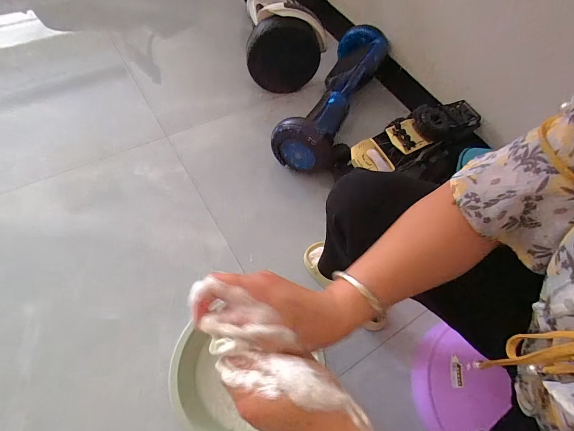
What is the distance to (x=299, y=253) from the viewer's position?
0.798m

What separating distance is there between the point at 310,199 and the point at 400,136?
0.293 m

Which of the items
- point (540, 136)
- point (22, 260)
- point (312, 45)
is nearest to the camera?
point (540, 136)

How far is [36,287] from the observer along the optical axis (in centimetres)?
69.9

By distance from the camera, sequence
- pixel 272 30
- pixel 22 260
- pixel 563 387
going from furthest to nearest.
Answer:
pixel 272 30 → pixel 22 260 → pixel 563 387

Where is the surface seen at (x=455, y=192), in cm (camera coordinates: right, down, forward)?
(16.3, -2.2, 29.5)

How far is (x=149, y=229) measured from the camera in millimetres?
794

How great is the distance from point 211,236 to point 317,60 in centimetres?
75.0

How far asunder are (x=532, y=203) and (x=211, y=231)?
0.671 meters

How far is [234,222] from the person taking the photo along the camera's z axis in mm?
824

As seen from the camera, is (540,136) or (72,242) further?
(72,242)

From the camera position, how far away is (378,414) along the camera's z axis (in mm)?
661

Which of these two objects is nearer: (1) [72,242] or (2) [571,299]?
(2) [571,299]

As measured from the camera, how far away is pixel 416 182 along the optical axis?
15.30 inches

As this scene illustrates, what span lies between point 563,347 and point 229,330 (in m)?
0.238

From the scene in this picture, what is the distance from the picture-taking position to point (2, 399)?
1.976 feet

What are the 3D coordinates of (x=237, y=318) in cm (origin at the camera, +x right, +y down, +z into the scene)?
(-3.9, 8.1, 24.2)

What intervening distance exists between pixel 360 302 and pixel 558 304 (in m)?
0.140

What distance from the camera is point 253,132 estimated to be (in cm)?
98.3

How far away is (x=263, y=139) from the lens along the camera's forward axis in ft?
3.230

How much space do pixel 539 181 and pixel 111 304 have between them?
801 mm

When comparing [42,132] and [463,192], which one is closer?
[463,192]

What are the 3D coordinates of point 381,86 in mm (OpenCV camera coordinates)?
(336, -456, 1080)
